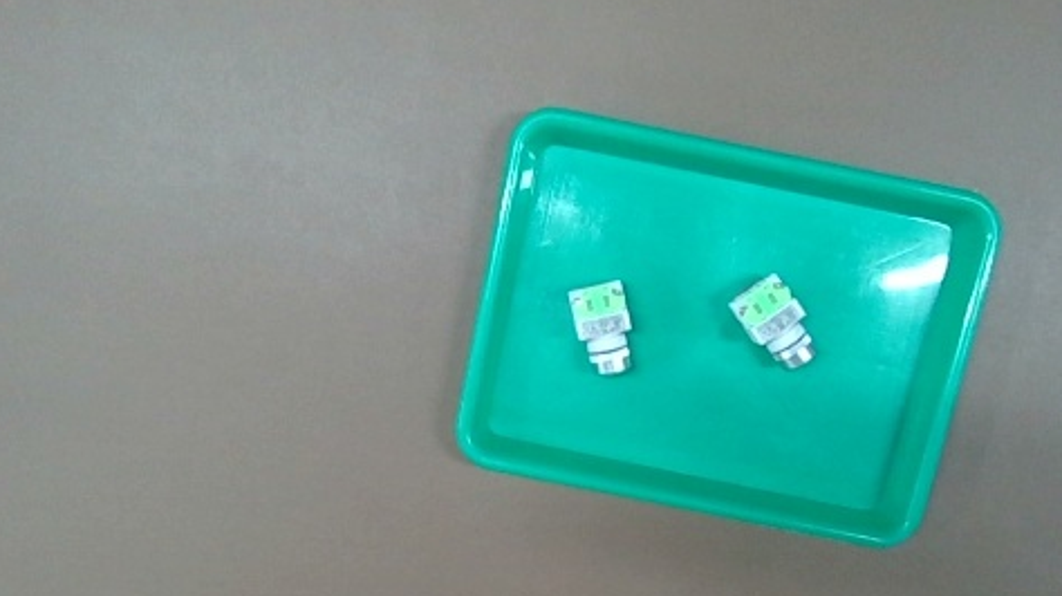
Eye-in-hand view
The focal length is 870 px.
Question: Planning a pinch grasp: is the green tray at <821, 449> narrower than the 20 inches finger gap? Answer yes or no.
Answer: Yes

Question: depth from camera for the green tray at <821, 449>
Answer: That's 63.3 centimeters.

